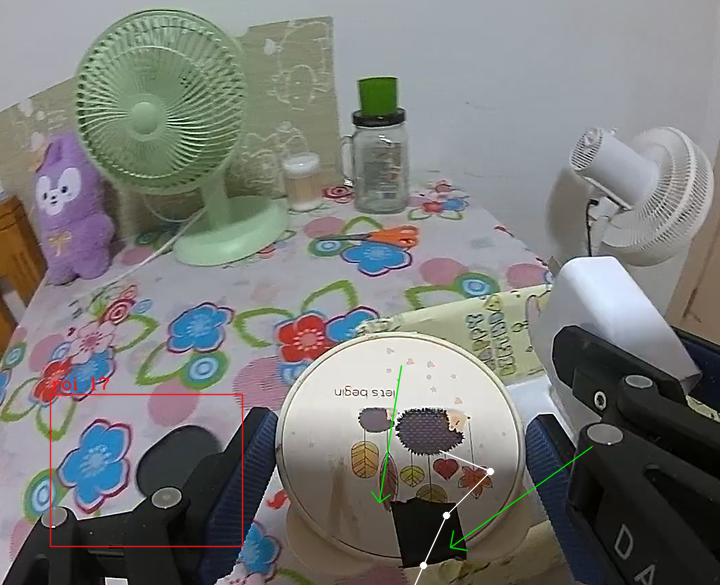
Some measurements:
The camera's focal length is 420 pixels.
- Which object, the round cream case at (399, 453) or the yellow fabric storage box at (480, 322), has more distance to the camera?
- The yellow fabric storage box.
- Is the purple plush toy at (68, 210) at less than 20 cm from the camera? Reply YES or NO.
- NO.
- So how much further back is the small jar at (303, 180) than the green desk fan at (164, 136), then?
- 21.5 cm.
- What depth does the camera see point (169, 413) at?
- 33.1 cm.
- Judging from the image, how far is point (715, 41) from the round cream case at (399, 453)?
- 126.4 cm.
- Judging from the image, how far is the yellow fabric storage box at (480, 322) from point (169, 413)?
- 26.9 cm.
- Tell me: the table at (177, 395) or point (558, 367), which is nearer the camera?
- Point (558, 367).
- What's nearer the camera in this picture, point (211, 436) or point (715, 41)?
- Point (211, 436).
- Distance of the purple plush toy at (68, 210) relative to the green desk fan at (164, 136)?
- 24.4 cm.
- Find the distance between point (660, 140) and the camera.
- 60.8 cm.
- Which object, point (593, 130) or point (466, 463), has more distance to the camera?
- Point (593, 130).
